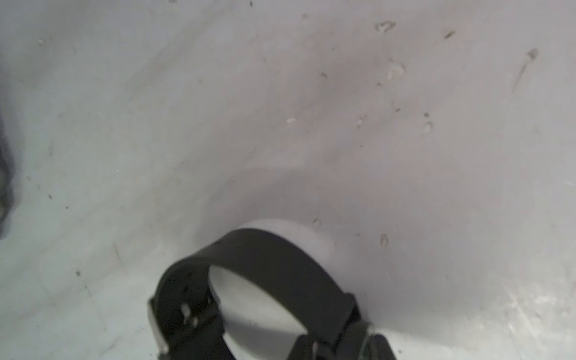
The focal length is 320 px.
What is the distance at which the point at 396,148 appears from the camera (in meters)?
0.086

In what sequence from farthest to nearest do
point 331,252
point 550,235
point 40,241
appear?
point 40,241 > point 331,252 > point 550,235

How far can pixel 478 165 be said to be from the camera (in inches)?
3.07

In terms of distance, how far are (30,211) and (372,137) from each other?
0.141 meters

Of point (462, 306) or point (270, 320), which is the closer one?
point (462, 306)

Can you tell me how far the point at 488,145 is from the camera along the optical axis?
7.6 cm

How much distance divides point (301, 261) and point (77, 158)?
0.090 metres

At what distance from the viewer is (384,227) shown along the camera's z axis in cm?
9.3

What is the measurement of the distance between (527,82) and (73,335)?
0.194 meters

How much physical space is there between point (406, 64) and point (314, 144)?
0.109 ft

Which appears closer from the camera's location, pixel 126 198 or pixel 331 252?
pixel 331 252

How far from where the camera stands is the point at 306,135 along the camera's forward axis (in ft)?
0.312

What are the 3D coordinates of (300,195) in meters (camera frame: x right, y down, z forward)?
(0.004, 0.004, 0.101)

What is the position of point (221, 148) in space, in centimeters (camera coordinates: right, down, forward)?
(-2.0, -0.9, 10.7)

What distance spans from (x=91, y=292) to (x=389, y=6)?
151mm

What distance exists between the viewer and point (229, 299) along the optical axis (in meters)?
0.121

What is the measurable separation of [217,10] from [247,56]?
15 mm

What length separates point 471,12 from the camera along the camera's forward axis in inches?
2.77

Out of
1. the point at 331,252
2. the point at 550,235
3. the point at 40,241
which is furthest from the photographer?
the point at 40,241

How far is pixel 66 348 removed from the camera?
16.5cm

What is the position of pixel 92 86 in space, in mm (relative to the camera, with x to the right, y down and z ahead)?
(-64, -30, 121)

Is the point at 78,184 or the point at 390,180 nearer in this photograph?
the point at 390,180

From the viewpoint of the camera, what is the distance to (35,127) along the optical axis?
136mm
